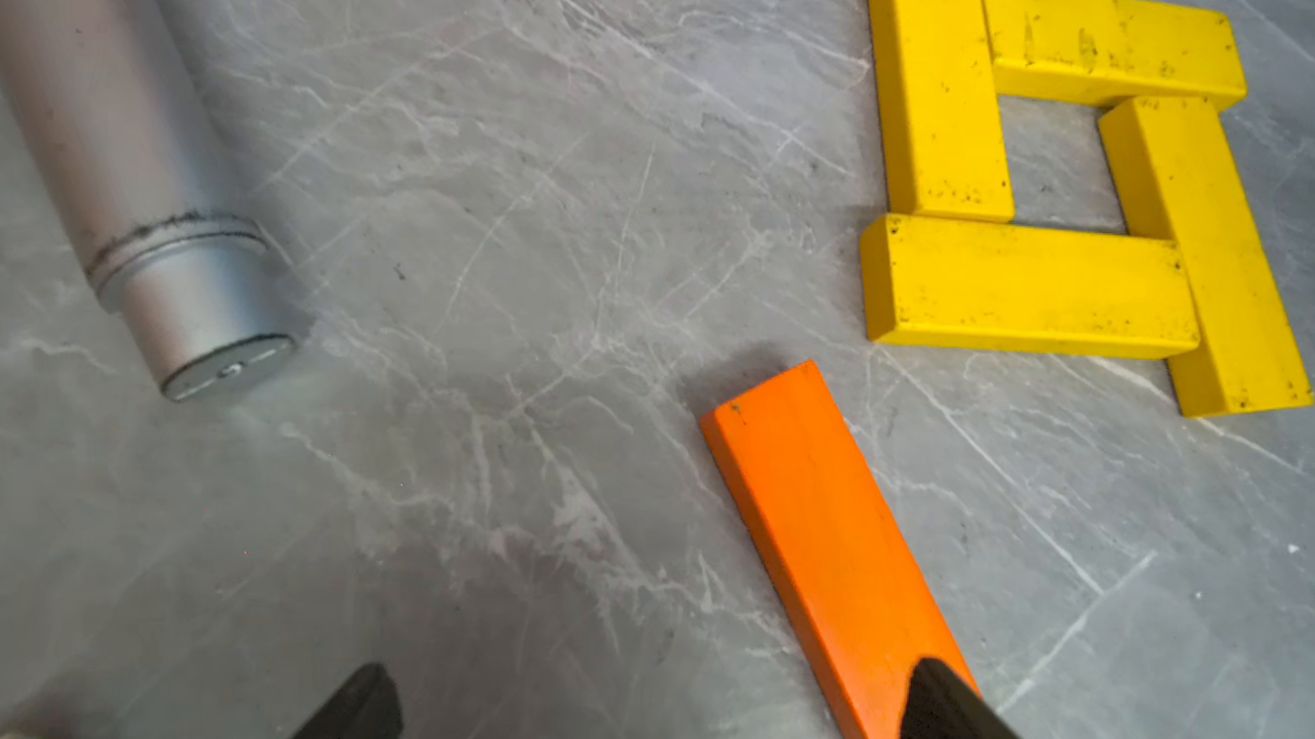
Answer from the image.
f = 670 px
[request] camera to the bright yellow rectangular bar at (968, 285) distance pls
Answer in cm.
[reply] approx. 17.2 cm
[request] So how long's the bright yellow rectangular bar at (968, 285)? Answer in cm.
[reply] approx. 9.3 cm
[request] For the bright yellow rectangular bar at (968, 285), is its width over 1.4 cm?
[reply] yes
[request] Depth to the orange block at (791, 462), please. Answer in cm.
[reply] approx. 15.3 cm
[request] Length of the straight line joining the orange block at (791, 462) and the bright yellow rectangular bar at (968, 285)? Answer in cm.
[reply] approx. 6.6 cm
